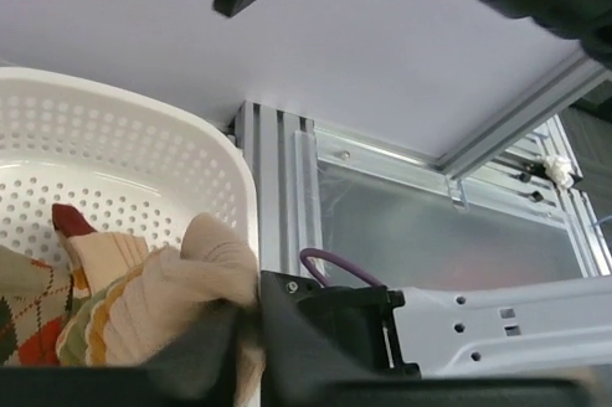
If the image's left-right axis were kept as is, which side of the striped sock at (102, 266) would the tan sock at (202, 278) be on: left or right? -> Right.
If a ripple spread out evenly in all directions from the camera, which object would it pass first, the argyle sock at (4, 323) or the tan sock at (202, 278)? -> The tan sock.
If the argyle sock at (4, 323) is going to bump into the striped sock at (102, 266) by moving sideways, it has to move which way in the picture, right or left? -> Right.
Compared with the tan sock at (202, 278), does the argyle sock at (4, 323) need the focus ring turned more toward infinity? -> Yes.
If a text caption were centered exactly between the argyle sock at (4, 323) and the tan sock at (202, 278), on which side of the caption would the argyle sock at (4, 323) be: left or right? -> Left.
